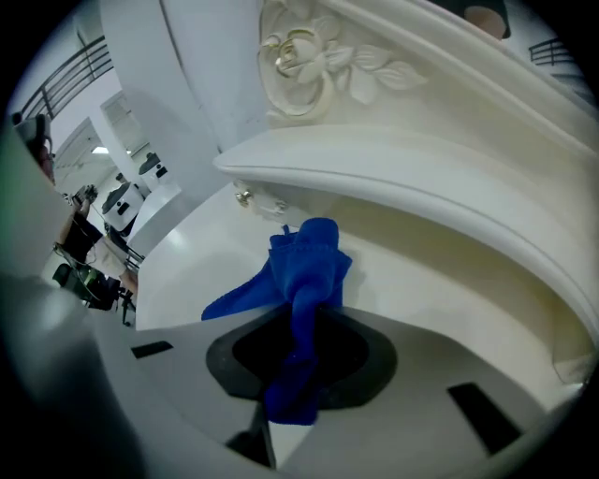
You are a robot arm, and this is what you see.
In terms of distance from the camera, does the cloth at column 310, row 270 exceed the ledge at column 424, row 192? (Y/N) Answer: Y.
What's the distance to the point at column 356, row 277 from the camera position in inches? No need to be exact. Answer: 5
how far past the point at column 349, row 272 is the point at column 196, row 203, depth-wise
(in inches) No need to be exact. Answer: 18
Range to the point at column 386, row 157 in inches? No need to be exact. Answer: 3
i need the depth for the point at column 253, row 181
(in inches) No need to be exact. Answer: 6
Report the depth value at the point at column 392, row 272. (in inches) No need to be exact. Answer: 5
